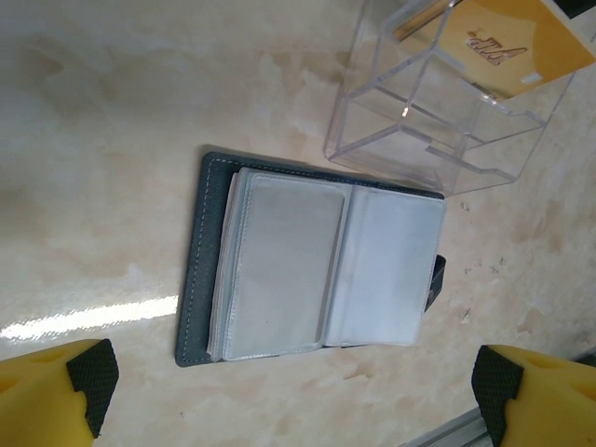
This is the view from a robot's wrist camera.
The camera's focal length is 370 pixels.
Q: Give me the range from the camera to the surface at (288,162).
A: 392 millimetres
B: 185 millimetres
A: B
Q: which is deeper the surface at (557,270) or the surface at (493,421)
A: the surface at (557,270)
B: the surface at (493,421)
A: A
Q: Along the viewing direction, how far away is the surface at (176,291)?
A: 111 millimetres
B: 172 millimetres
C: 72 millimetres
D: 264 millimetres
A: B
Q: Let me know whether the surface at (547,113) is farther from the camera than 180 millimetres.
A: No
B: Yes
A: B
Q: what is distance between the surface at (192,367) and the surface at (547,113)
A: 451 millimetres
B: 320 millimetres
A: B
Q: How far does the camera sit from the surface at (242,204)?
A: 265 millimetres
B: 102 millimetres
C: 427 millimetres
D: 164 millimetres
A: D
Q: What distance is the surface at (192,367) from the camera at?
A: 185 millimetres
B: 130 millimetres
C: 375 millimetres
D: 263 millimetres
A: A
